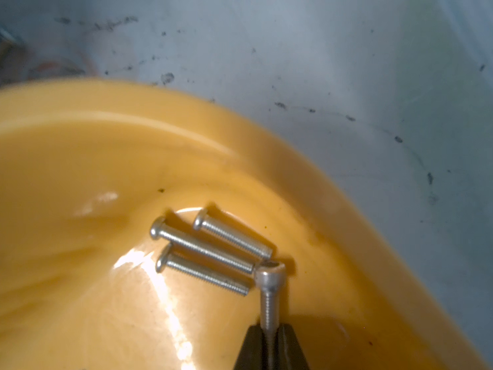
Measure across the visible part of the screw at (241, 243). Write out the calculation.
Real size ~ 3.4 cm
Endpoints: (196, 216), (267, 259)
Size in the image = sqrt((267 - 196)**2 + (259 - 216)**2) = 83 px
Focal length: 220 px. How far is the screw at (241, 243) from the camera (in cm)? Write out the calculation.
Depth = focal length * real size / size in the image = 220 * 3.4 / 83 = 9.0 cm
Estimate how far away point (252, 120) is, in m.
0.097
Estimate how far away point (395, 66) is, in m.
0.098
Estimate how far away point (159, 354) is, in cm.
9.6
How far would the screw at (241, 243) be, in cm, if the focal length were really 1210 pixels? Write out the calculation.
Depth = focal length * real size / size in the image = 1210 * 3.4 / 83 = 49.6 cm
